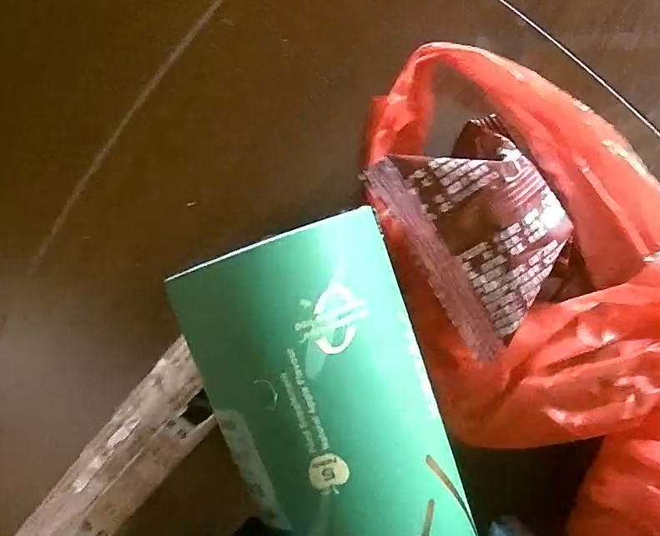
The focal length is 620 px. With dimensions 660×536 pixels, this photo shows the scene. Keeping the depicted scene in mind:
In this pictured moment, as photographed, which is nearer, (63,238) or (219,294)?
(219,294)

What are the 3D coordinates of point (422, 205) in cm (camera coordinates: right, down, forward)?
(1.9, -1.4, 13.2)

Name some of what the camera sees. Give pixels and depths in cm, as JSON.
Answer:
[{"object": "green cardboard tube", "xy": [355, 443], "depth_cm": 10.2}, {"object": "red plastic bag", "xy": [628, 362], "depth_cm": 13.9}, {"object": "brown snack wrapper", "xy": [479, 237], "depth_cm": 13.3}, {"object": "flat patterned paper strip", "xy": [118, 463], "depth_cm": 17.3}]

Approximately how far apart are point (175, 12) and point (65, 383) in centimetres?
11.4

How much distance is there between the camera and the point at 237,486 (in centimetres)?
17.7

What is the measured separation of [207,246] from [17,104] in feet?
0.25

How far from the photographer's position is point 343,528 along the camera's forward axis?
0.10m

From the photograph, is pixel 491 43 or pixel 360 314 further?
pixel 491 43

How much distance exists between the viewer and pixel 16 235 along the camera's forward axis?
17.2 cm

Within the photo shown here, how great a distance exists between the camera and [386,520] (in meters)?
0.10

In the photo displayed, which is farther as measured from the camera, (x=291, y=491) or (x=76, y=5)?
(x=76, y=5)

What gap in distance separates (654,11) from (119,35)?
16.6 cm

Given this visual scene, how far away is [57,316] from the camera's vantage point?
0.571 feet

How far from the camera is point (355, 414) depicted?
102 mm

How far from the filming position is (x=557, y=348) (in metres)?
0.14

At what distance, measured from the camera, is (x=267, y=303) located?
0.10m

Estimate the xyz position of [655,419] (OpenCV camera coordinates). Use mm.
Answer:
(82, 36, 140)
